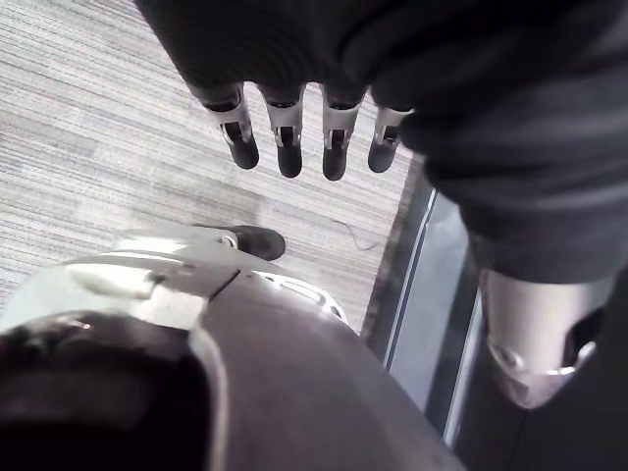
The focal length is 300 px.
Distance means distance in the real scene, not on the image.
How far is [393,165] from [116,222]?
537 mm

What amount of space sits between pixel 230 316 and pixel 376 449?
0.206ft

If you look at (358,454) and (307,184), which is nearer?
(358,454)

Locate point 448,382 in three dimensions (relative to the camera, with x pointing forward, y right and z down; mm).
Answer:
(535, 223, 245)

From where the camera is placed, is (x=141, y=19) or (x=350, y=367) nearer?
(x=350, y=367)

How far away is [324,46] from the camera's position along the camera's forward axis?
6.7 cm

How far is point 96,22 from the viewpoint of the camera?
1.603 ft

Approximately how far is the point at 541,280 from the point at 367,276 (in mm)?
571

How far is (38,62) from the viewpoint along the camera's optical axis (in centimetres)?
47.2

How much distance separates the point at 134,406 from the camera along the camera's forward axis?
0.075 m

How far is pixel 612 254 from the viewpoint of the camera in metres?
0.062

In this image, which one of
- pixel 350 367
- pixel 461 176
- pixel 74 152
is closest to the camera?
pixel 461 176

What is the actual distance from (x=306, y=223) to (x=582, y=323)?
54.2 cm

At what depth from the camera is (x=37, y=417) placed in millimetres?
68

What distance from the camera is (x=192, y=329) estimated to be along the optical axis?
98 millimetres

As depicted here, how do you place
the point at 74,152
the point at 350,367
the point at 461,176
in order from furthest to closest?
the point at 74,152
the point at 350,367
the point at 461,176

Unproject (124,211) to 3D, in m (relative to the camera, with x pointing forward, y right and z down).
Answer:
(0.517, -0.346, -0.057)

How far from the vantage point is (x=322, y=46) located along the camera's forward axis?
6.9 centimetres

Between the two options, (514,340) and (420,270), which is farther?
(420,270)

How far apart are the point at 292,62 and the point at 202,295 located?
0.088m

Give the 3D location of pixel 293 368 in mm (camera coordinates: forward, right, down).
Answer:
(93, -9, 38)

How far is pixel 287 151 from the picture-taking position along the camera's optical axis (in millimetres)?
171

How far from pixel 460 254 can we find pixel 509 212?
521 mm
